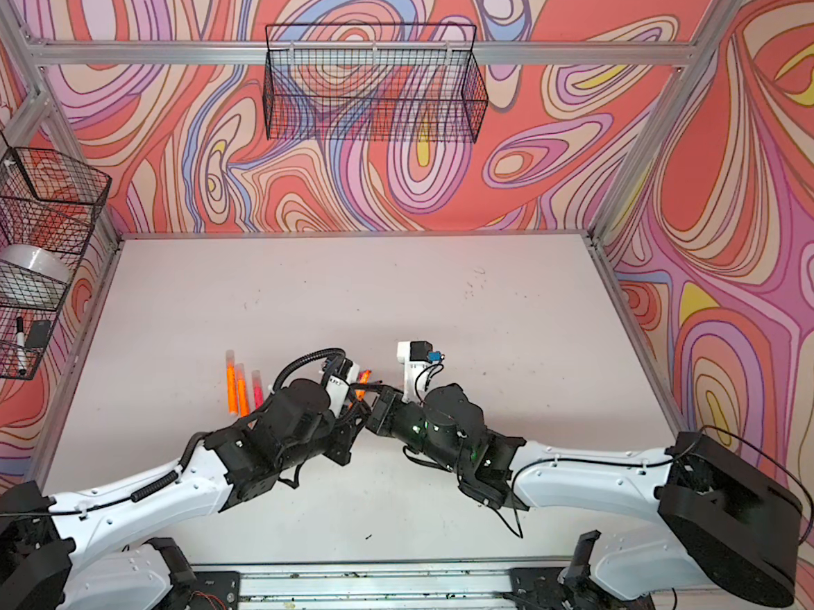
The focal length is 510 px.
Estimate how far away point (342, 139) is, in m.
1.102
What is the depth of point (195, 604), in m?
0.733
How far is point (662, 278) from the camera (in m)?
1.045
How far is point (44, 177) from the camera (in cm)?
98.0
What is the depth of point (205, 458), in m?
0.566
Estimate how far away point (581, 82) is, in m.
0.999
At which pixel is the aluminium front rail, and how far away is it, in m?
(416, 596), 0.759 m
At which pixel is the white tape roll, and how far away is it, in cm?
(35, 264), 74.3 cm
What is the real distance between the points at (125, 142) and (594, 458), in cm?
102.3
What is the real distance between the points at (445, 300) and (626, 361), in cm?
38.0
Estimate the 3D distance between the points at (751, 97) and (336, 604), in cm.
103.3
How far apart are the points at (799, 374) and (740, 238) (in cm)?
23.0
